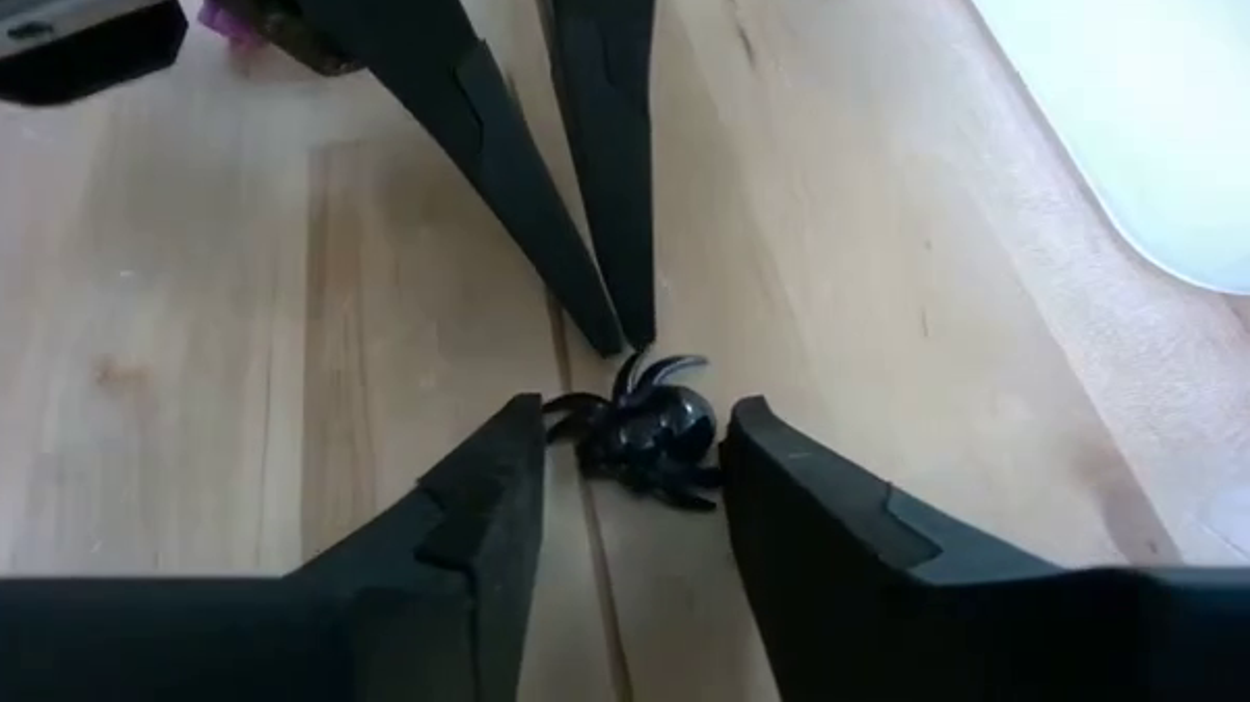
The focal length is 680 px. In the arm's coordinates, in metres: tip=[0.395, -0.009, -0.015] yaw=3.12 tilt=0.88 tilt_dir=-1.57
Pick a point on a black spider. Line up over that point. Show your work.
Black spider: at (646, 433)
Where the gripper would land: (643, 440)
Offset right in the image ≈ 0.000 m
Offset up in the image ≈ -0.001 m
Image right, in the arm's axes = (cos(yaw), sin(yaw)) = (cos(3.12), sin(3.12)) = (-1.000, 0.022)
Image up, in the arm's axes = (-sin(yaw), cos(yaw)) = (-0.022, -1.000)
Move = offset right × image right + offset up × image up = 0.000 × (-1.000, 0.022) + (-0.001) × (-0.022, -1.000) = (0.000, 0.001) m
New position = tip + move = (0.395, -0.009) + (0.000, 0.001) = (0.395, -0.008) m
Length of the move = √(0.000² + 0.001²) = 0.001 m
Lined up before moving (within 0.02 m)? 0.001 < 0.02, so yes
